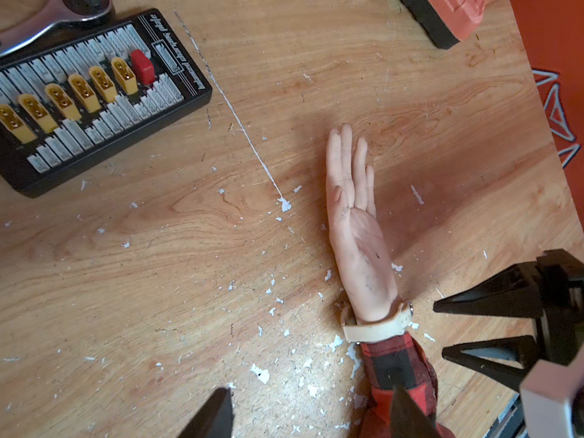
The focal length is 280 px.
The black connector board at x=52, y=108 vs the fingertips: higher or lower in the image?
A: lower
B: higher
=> B
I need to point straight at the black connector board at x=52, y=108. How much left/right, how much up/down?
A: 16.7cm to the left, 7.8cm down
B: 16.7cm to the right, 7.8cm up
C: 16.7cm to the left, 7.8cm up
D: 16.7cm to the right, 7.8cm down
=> C
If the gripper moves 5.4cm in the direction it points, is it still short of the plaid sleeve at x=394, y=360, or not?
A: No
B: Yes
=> B
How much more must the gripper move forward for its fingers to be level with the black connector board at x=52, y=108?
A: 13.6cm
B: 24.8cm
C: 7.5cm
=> A
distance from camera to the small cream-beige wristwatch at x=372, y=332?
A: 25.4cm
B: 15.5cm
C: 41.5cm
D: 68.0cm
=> A
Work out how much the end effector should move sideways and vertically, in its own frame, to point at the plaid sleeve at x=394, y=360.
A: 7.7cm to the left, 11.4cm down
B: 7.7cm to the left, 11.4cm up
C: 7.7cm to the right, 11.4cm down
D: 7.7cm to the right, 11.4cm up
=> C
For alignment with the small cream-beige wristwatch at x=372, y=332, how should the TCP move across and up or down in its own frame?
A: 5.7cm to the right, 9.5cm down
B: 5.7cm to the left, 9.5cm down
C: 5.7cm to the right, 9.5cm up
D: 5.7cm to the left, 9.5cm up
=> A
